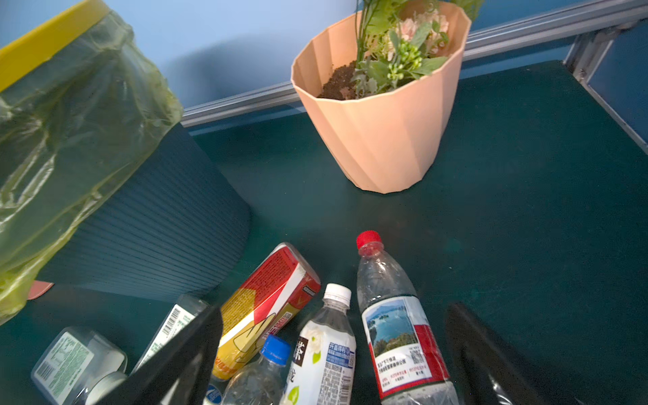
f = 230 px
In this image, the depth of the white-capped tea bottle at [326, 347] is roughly 21.2 centimetres.
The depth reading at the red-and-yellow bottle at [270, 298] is 25.4 centimetres.
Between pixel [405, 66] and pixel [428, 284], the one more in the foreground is pixel [405, 66].
